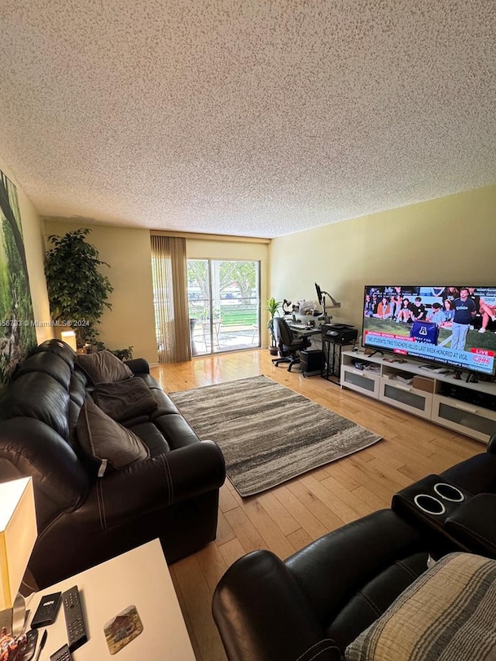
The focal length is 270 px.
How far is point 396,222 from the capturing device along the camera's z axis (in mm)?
3367

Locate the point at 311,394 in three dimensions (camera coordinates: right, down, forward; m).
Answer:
(0.83, 0.84, 3.59)

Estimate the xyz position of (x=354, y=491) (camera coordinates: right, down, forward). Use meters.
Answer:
(0.76, 1.15, 1.97)

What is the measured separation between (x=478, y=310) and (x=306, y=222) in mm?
2518

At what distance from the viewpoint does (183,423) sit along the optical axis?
2087 mm

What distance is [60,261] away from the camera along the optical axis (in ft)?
11.3

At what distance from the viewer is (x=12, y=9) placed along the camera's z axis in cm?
83

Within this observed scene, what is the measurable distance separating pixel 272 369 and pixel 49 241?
386 centimetres

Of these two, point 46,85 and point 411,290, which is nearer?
point 46,85

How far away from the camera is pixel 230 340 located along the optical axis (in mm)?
5995

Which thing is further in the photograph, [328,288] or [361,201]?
[328,288]

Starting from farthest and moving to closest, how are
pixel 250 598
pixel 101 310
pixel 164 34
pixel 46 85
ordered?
pixel 101 310 > pixel 46 85 > pixel 164 34 > pixel 250 598

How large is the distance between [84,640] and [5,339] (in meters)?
1.49

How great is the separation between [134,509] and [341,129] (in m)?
2.31

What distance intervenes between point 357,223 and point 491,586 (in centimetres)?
397

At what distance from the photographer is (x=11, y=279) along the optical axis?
1.77m

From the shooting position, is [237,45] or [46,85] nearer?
[237,45]

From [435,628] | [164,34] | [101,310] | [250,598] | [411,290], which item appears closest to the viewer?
[435,628]

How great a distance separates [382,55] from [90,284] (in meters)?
3.73

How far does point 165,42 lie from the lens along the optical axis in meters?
0.97

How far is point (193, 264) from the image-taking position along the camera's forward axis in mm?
5160

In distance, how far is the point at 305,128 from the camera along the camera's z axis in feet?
5.20

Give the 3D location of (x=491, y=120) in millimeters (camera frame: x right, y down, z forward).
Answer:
(1373, -1189, 1508)
